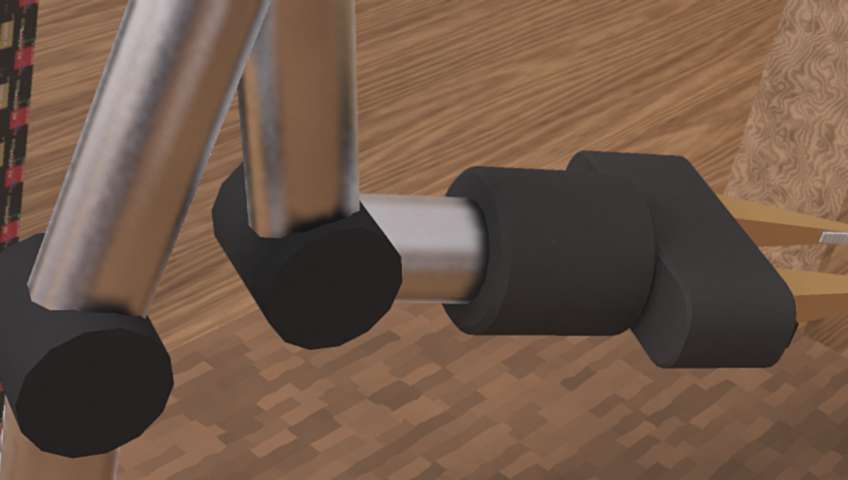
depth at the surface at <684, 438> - 0.94 meters
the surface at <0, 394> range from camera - 2.02 meters
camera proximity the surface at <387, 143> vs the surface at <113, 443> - the surface at <113, 443>
